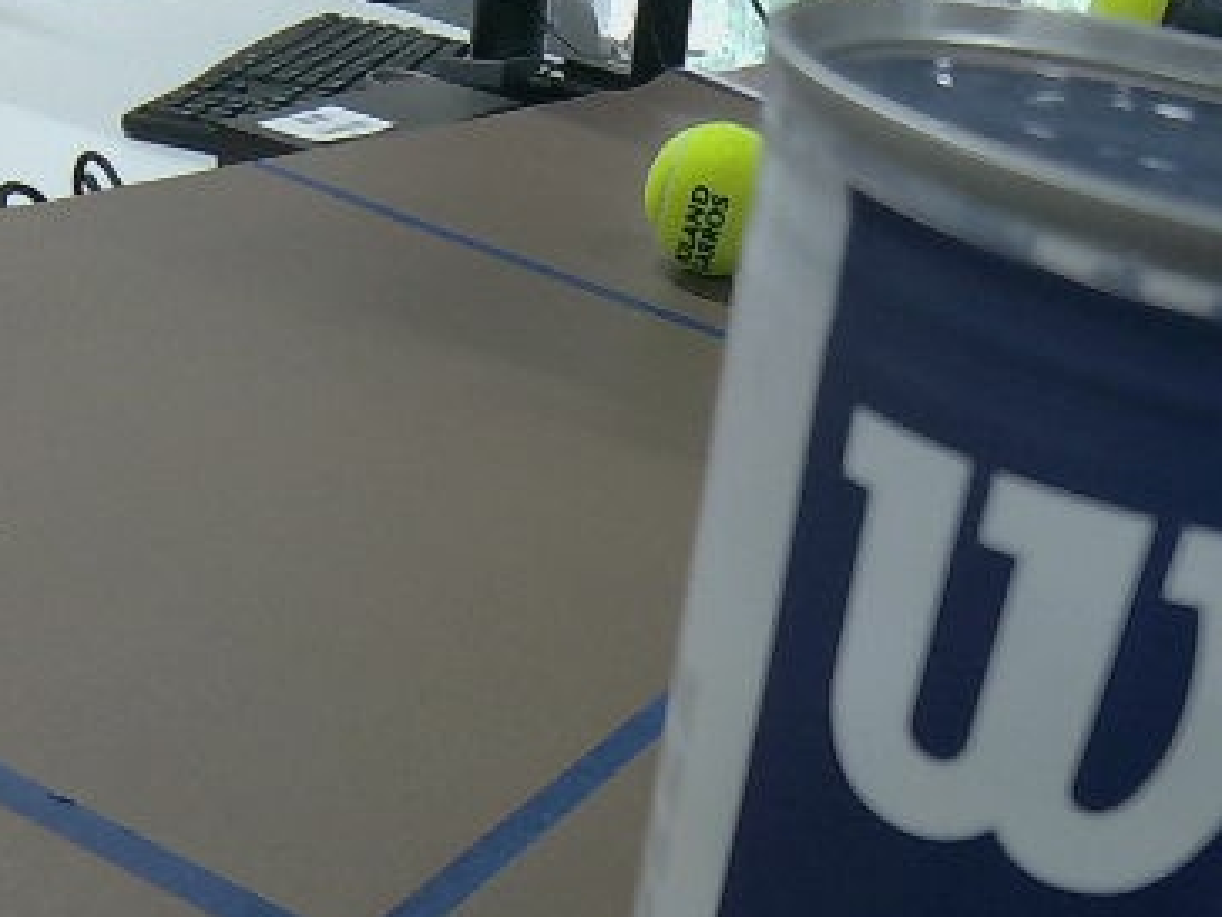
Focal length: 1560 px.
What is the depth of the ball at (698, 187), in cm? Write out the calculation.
Physical size: about 6.6 cm
Edge pixels: (680, 267), (714, 123)
Size in the image = sqrt((714 - 680)^2 + (267 - 123)^2) = 148 px
Distance from the camera = focal length * physical size / size in the image = 1560 * 6.6 / 148 = 69.6 cm
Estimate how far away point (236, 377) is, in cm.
54.6
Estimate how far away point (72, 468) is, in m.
0.473
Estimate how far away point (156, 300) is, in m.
0.593
